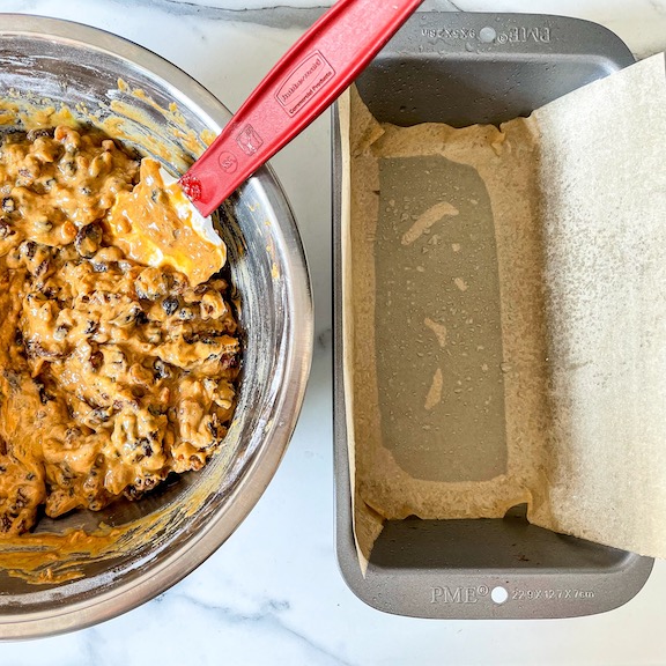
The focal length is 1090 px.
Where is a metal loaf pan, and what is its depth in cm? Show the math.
Location: (509, 545)
Edge pixels: (472, 13), (476, 614)
Size in pixels = sqrt((476 - 472)**2 + (614 - 13)**2) = 601 px
Real size ~ 26.8 cm
Distance = focal length * real size / size in pixels = 1090 * 26.8 / 601 = 48.6 cm
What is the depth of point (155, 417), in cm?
47.1
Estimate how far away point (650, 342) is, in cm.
49.2
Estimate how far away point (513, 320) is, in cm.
53.6
